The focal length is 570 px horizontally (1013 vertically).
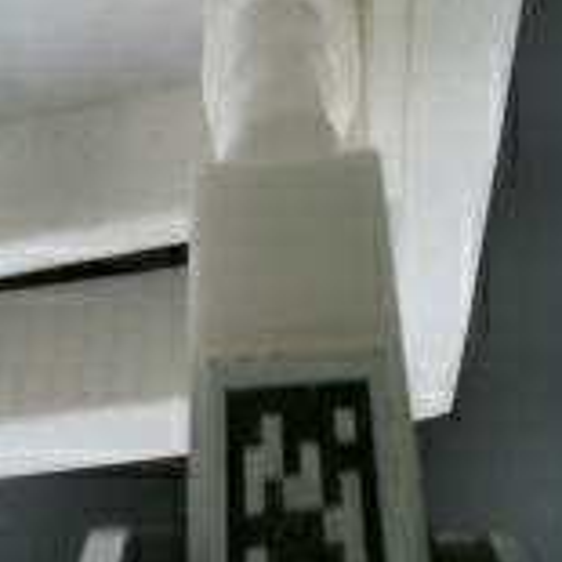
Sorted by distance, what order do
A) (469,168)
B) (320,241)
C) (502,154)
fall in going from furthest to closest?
(502,154), (469,168), (320,241)

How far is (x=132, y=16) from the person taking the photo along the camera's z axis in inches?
5.63

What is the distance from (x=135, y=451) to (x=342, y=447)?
130mm

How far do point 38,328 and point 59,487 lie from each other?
0.090 meters

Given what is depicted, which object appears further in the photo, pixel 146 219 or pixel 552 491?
pixel 552 491

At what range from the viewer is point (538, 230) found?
0.626 ft

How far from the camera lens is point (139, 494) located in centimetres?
27.2

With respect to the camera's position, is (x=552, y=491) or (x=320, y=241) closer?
(x=320, y=241)

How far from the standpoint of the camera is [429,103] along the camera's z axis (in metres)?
0.123

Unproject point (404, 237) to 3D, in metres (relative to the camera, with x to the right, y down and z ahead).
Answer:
(0.031, -0.006, 0.143)

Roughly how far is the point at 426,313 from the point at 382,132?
42 mm

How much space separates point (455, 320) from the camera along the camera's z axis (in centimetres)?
16.0

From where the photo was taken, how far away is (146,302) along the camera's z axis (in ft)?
0.623

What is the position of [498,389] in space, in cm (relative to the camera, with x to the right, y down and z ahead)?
(8.8, 2.5, 23.7)

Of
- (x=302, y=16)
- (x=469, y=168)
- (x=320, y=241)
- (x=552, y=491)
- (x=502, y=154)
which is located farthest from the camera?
(x=552, y=491)

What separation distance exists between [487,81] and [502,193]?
0.223 ft

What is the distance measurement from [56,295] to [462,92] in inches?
5.45

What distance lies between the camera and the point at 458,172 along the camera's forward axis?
0.132m

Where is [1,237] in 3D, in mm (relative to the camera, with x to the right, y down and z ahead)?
(-70, -6, 143)

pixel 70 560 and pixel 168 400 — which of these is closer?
pixel 168 400

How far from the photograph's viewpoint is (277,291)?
0.253ft

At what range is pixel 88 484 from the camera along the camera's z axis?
0.265 meters

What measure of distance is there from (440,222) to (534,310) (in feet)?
0.293
